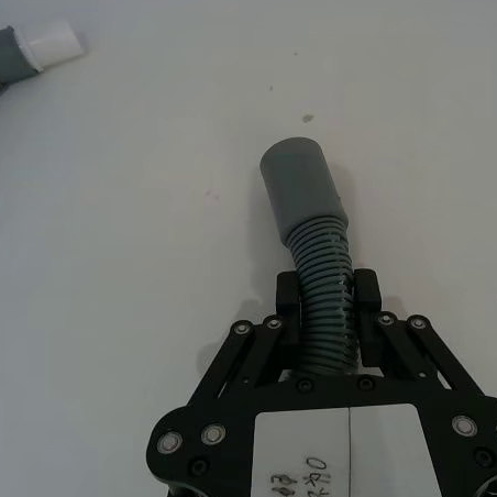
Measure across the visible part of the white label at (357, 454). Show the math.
Actual size ≈ 4.1 cm
Edge pixels: (253, 454), (428, 454)
Size in the image = 428 - 253 = 175 px
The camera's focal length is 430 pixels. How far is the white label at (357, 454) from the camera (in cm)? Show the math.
Depth = focal length × actual size / size in the image = 430 × 4.1 / 175 = 10.1 cm
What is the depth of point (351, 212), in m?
0.174
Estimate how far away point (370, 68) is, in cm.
20.7
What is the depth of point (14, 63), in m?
0.215
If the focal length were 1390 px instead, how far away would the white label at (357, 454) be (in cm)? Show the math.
Depth = focal length × actual size / size in the image = 1390 × 4.1 / 175 = 32.6 cm
